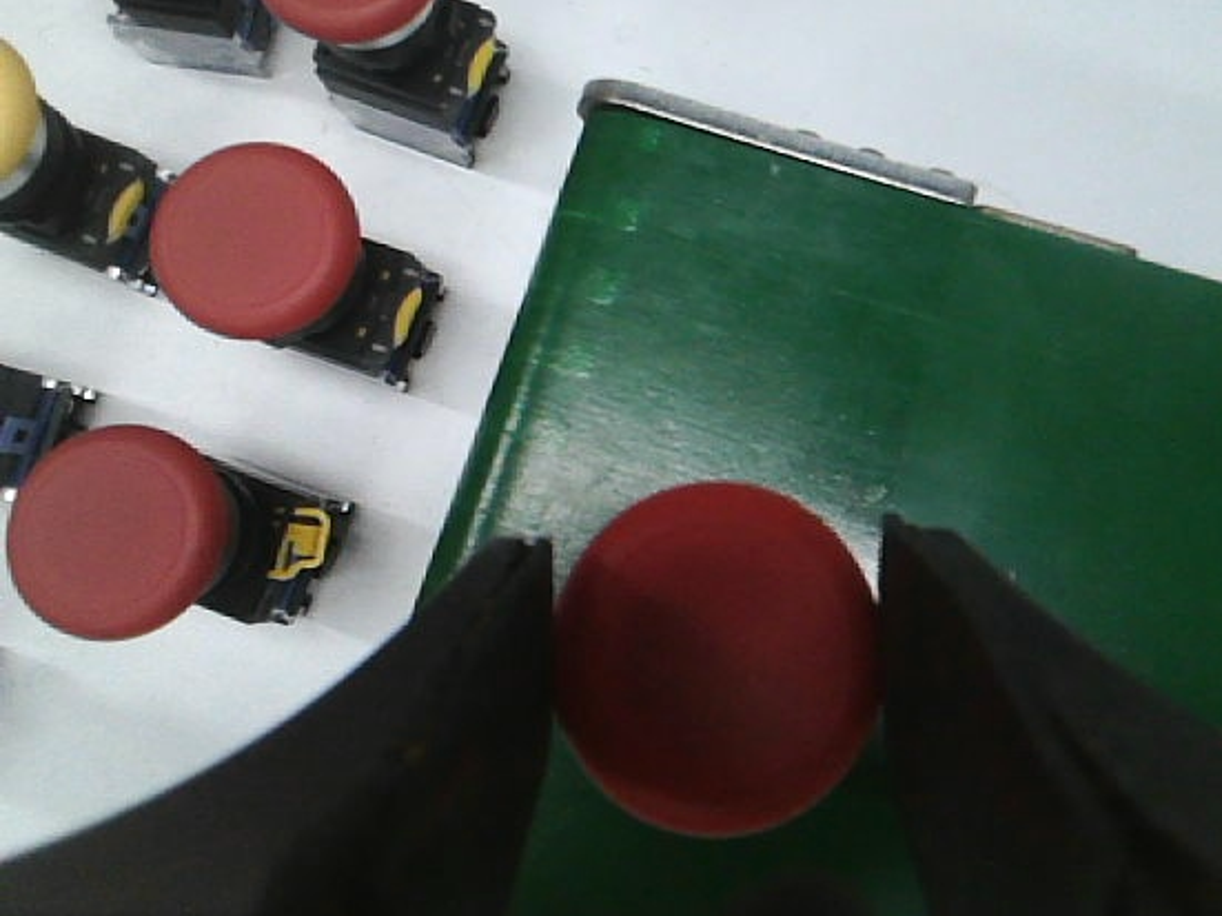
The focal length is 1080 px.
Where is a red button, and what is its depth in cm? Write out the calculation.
Location: (120, 524)
Edges: (43, 459), (188, 603)
Size in pixels = sqrt((188 - 43)^2 + (603 - 459)^2) = 204 px
True size: about 3.7 cm
Depth = focal length * true size / size in pixels = 1080 * 3.7 / 204 = 19.6 cm
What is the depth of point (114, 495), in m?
0.194
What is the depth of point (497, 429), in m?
0.204
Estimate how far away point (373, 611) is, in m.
0.263
